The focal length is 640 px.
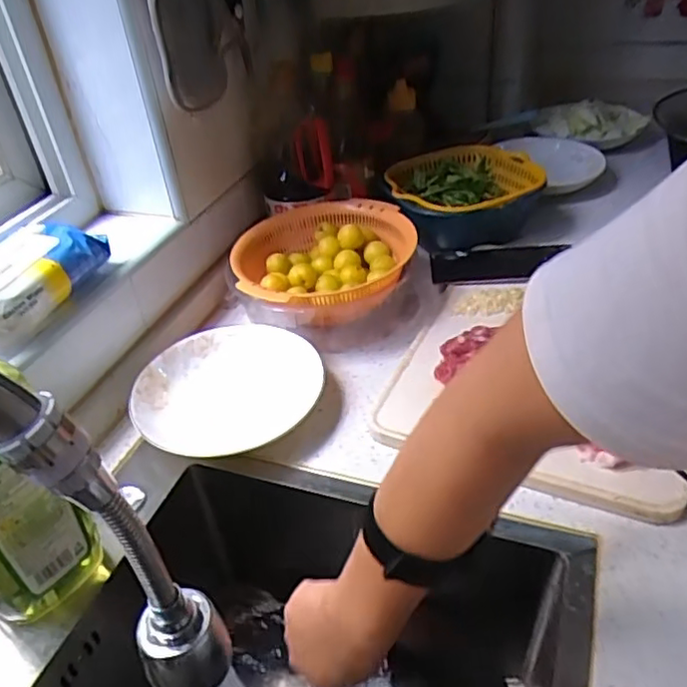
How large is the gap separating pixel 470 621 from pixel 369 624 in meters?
0.273

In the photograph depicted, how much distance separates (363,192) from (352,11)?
348 millimetres

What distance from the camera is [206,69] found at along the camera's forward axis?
2.573 ft

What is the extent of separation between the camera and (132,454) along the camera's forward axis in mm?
654

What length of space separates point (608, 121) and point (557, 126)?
0.091 metres

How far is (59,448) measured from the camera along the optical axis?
263mm

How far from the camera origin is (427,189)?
972 millimetres

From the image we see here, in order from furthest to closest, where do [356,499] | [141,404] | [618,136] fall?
[618,136] → [141,404] → [356,499]

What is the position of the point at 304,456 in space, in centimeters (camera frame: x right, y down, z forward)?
(-3.8, 11.0, 62.2)

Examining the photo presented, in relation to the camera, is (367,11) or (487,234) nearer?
(487,234)

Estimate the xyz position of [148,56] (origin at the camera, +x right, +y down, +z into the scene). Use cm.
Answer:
(-21.6, -31.7, 70.3)

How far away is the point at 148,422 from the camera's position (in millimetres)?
653

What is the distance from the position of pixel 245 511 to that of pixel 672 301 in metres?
0.567

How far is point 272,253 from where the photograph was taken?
33.50 inches

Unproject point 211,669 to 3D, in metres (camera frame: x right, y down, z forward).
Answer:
(-0.075, 0.185, 0.360)

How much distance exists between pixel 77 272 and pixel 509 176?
2.242 feet

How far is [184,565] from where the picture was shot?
2.288 feet

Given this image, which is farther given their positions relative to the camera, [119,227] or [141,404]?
[119,227]

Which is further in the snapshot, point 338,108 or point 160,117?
point 338,108

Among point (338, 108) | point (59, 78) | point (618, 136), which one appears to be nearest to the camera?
point (59, 78)

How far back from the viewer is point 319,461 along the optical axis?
2.027 feet

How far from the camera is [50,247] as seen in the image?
661mm

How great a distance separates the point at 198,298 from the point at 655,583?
1.991 ft
